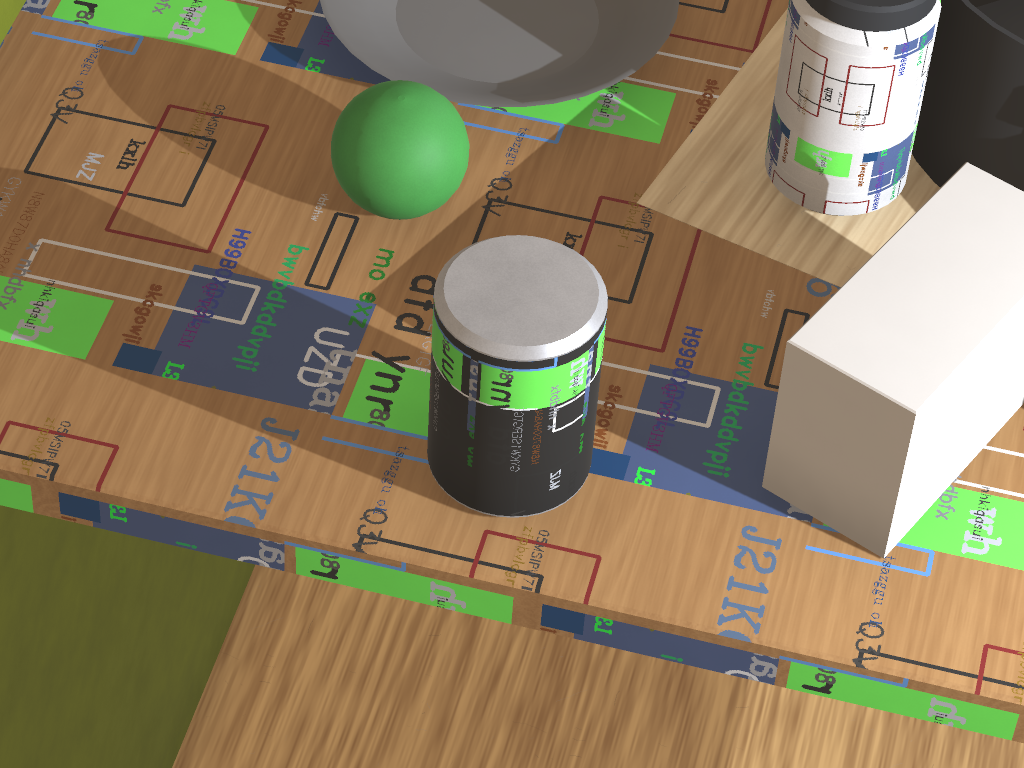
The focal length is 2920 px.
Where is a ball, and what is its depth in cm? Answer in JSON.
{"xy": [399, 149], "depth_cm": 137.0}
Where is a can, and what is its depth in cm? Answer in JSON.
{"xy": [515, 374], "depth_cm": 122.1}
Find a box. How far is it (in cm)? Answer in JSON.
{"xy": [906, 367], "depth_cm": 123.4}
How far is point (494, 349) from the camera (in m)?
1.215
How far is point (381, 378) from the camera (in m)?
1.347
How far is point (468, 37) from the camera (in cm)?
150.7
